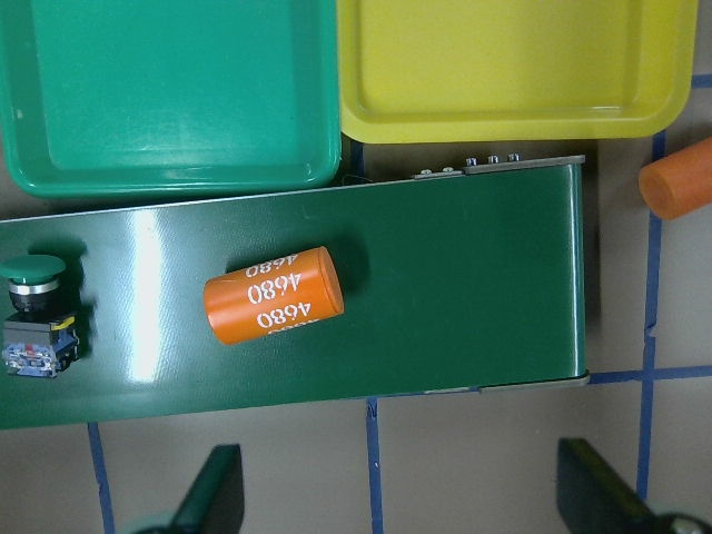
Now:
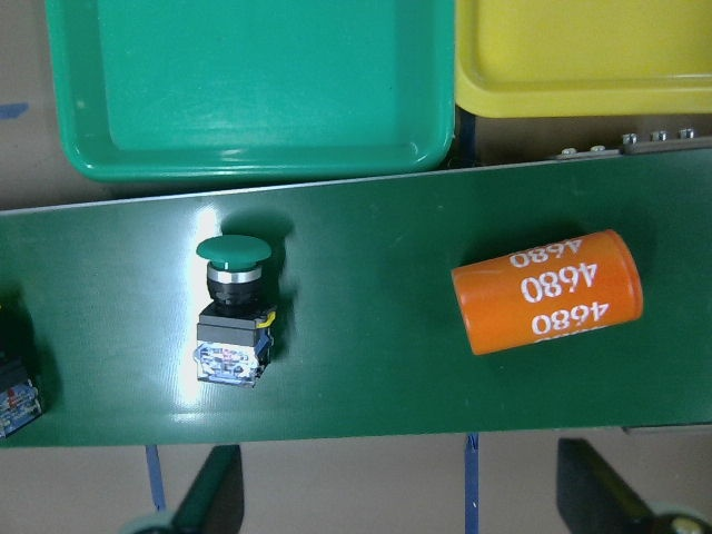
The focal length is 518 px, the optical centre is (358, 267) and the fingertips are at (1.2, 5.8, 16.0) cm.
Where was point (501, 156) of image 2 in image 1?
[383, 173]
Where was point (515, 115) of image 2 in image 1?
[389, 141]
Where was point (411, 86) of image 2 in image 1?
[307, 117]
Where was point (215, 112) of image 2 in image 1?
[142, 137]
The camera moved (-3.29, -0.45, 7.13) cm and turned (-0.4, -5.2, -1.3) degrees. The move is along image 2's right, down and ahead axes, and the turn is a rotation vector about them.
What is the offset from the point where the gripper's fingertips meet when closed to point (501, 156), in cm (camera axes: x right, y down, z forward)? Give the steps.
Match in image 1: (383, 173)
Lens distortion: small
Corrected for the turn = (383, 173) rotated by (0.4, 5.2, 1.3) degrees = (433, 170)
Shift in x = 433 - 501 = -68 px
Pixels from centre = 433 - 358 = 75 px
Depth = (focal length × move right - pixels from centre × move ahead) / shift = (518 × (-3.29) - 75 × 7.13) / (-68) = (-1704.22 - 534.75) / (-68) = -2238.97 / (-68) = 32.9 cm
Right of the camera = (x - centre x) × depth / focal length = (501 - 358) × 32.9 / 518 = 9.1 cm
Down from the camera = (y - centre y) × depth / focal length = (156 - 267) × 32.9 / 518 = -7.0 cm
From the fingertips = (right, down, depth) - fingertips = (9.1, -7.0, 32.9) - (1.2, 5.8, 16.0) = (7.9, -12.8, 16.9) cm
If I closed now, would that point be between the fingertips? no
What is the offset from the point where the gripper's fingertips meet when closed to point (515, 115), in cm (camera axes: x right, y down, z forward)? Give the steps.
Match in image 1: (389, 141)
Lens distortion: small
Corrected for the turn = (389, 141) rotated by (0.4, 5.2, 1.3) degrees = (440, 137)
Shift in x = 440 - 515 = -75 px
Pixels from centre = 440 - 358 = 82 px
Depth = (focal length × move right - pixels from centre × move ahead) / shift = (518 × (-3.29) - 82 × 7.13) / (-75) = (-1704.22 - 584.66) / (-75) = -2288.88 / (-75) = 30.5 cm
Right of the camera = (x - centre x) × depth / focal length = (515 - 358) × 30.5 / 518 = 9.2 cm
Down from the camera = (y - centre y) × depth / focal length = (115 - 267) × 30.5 / 518 = -8.9 cm
From the fingertips = (right, down, depth) - fingertips = (9.2, -8.9, 30.5) - (1.2, 5.8, 16.0) = (8.0, -14.7, 14.5) cm
If I closed now, would that point be between the fingertips? no
